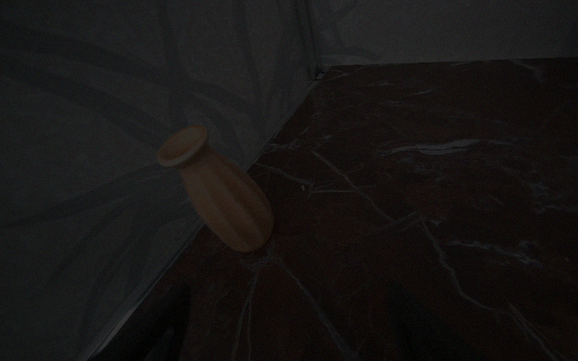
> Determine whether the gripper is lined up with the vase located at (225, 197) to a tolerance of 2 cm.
no
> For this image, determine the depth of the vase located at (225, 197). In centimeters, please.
Maybe 16.1 cm.
